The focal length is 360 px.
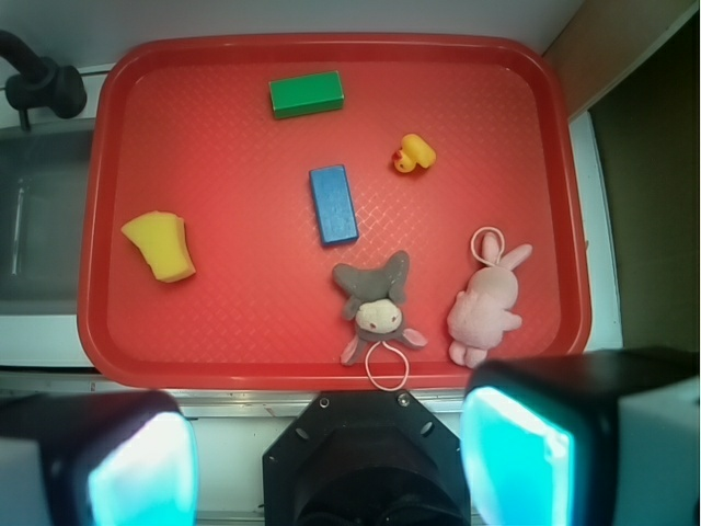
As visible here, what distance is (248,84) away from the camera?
0.34 meters

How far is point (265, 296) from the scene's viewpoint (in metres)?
0.31

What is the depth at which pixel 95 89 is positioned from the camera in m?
0.34

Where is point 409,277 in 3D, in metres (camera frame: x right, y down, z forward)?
(0.066, 0.008, 0.316)

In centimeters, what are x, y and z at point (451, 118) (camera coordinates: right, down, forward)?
(11.2, -14.0, 33.5)

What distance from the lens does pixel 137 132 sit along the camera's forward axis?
1.072 ft

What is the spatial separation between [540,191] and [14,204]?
50.1 cm

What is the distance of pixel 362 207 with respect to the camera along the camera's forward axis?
323 millimetres

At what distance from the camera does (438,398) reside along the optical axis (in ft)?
0.98

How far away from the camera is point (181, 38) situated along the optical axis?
1.073 ft

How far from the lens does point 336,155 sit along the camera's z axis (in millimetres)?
328

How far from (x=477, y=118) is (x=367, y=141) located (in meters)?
0.11

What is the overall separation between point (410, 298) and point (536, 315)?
11.4 centimetres

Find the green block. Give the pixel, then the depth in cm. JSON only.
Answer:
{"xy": [307, 93], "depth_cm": 32.4}

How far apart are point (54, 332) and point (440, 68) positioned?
44.1 cm
